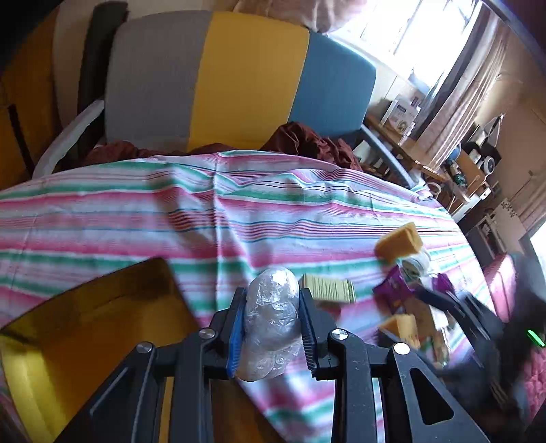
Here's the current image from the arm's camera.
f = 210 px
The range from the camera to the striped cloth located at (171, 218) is 265 millimeters.
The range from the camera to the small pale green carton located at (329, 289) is 237 millimeters.
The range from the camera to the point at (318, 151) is 541 millimeters.
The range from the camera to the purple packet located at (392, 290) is 279 millimeters.
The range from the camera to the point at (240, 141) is 777 millimeters.
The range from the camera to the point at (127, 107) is 529 millimeters.
